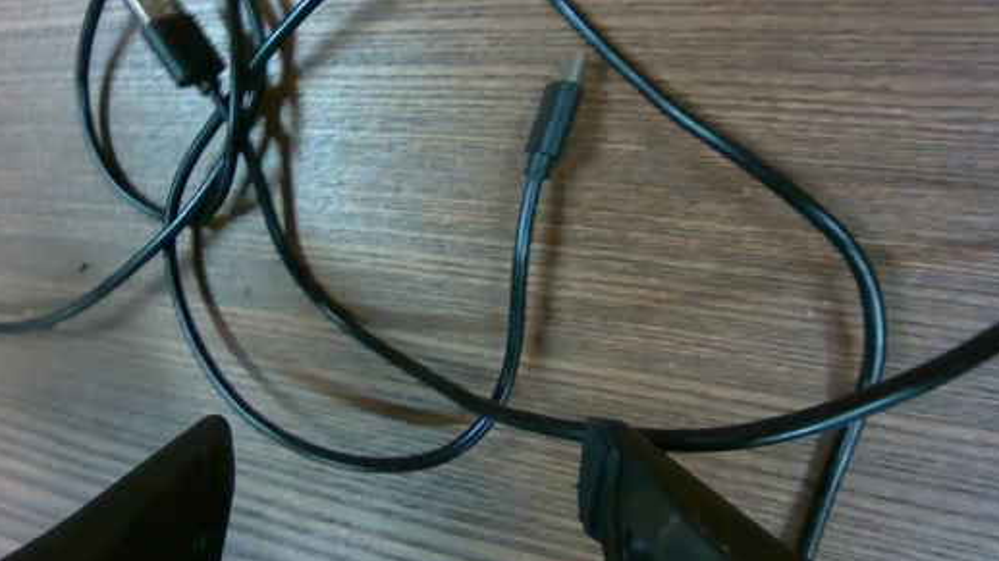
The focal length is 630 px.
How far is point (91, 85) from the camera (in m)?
0.185
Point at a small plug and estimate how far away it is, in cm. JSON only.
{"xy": [176, 37], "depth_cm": 16.1}
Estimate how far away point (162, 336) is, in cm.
17.9
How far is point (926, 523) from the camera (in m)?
0.117
